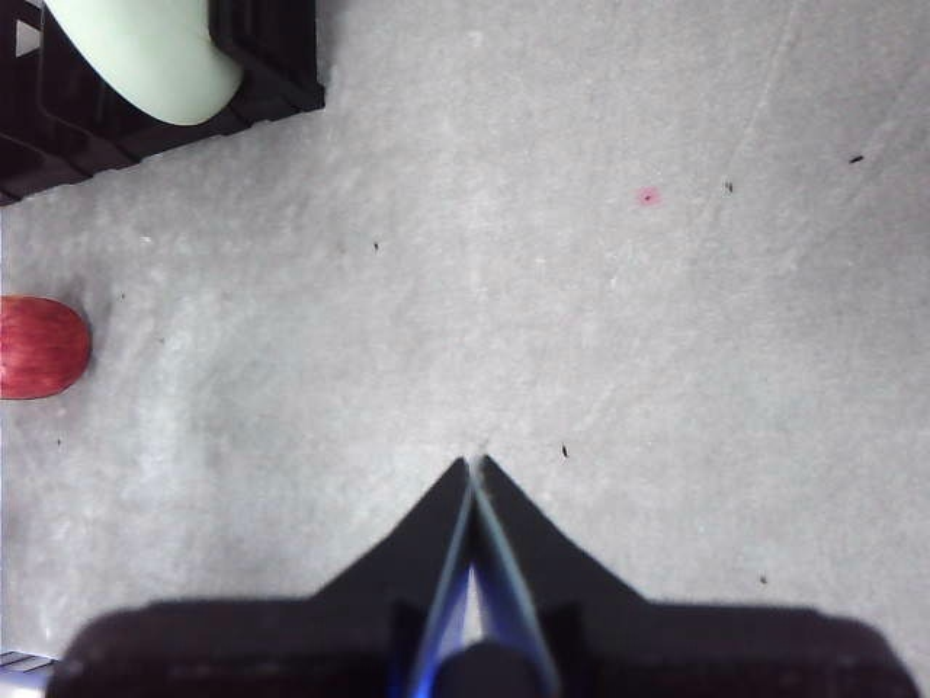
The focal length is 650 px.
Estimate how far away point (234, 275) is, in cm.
43.5
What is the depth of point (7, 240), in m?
0.542
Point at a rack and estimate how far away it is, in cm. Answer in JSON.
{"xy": [269, 57], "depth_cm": 37.6}
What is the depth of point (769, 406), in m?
0.295
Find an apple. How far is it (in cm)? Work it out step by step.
Location: (39, 345)
Opposite edges: (46, 298), (46, 397)
Apparent size = 397 - 298 = 99 px
Actual size ~ 6.9 cm
Distance from the camera = focal length * actual size / apparent size = 650 * 6.9 / 99 = 45.3 cm
